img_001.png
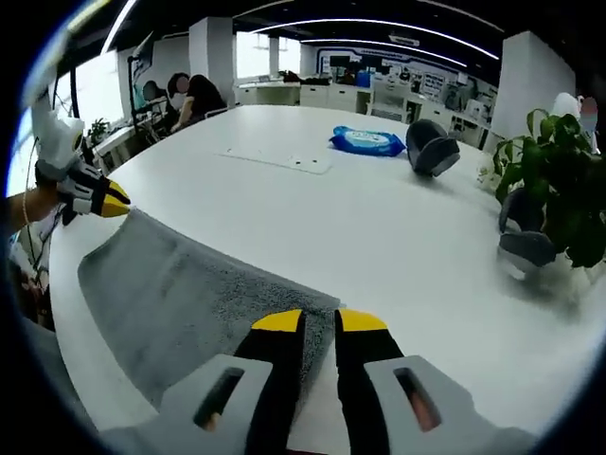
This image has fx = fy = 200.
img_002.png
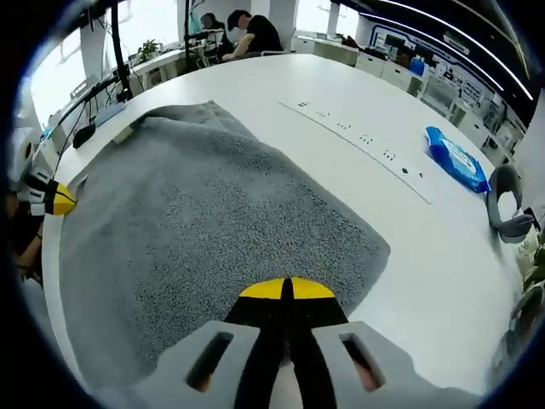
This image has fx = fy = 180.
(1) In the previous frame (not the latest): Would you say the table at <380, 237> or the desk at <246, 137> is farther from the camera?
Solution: The desk
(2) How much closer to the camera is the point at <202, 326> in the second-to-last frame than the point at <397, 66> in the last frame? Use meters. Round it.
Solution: 1.41 metres
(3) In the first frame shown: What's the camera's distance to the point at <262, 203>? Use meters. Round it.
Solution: About 0.29 metres
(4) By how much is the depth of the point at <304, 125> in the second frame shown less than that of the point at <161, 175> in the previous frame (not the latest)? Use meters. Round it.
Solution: 0.13 metres
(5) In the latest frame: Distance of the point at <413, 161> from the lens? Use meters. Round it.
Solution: About 0.22 metres
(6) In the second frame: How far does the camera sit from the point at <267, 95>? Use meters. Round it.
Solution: About 0.30 metres
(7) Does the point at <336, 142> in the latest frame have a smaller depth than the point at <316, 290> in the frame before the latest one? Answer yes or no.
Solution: No
